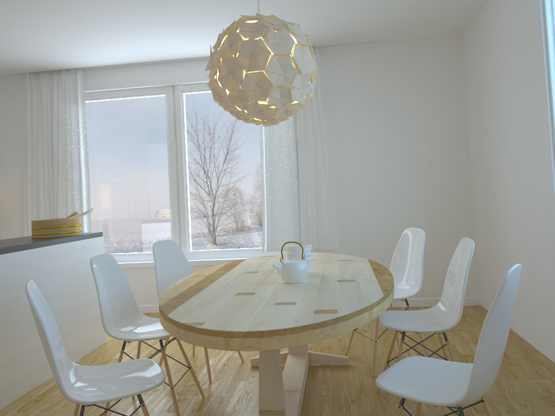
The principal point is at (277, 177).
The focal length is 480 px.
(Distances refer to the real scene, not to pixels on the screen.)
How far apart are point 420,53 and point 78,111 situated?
12.2ft

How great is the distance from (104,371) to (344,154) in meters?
3.42

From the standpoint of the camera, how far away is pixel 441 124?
4.85 metres

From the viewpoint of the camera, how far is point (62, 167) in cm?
526

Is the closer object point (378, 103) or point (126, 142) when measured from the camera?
point (378, 103)

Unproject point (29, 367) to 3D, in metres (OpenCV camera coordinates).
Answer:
(-1.62, 1.24, 3.13)

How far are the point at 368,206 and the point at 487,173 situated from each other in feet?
3.88

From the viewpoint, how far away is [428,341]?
370 centimetres

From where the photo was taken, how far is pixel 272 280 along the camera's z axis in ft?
8.41

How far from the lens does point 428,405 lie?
260cm

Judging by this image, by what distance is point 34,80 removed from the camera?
539 cm

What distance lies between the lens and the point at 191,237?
5.24 metres

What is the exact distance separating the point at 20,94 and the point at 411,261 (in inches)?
183

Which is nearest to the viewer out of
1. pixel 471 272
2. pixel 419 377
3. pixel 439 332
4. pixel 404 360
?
pixel 419 377

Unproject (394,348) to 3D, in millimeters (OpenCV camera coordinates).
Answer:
(874, 1273, 3574)

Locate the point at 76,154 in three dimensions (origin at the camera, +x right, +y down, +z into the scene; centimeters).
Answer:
(-221, -26, 529)

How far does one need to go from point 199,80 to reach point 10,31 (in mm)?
1815

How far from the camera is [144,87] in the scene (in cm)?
531

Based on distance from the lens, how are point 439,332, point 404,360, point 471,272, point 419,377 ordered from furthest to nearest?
1. point 471,272
2. point 439,332
3. point 404,360
4. point 419,377

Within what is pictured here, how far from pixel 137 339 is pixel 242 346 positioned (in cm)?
111

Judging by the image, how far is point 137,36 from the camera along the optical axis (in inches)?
172

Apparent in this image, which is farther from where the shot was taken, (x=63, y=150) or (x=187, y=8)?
(x=63, y=150)
